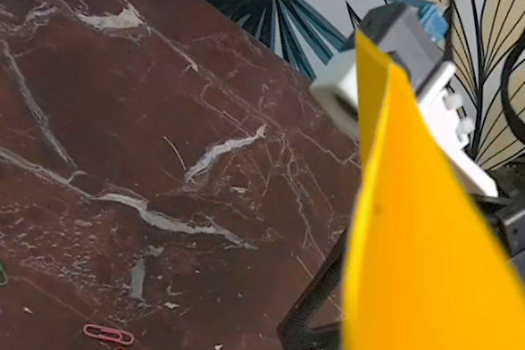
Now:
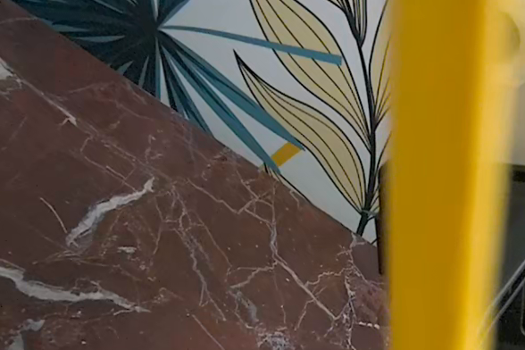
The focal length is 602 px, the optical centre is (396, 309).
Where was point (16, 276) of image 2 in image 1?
[140, 206]
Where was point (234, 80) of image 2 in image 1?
[344, 32]
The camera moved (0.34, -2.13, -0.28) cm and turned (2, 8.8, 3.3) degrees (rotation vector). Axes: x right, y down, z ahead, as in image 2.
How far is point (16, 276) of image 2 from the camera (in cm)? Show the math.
In image 1: (140, 206)
Lens distortion: small, but non-square pixels can throw off triangulation
Depth ≈ 40.7 cm
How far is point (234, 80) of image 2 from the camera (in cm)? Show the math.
In image 1: (344, 32)
Lens distortion: small, but non-square pixels can throw off triangulation
Depth ≈ 66.8 cm
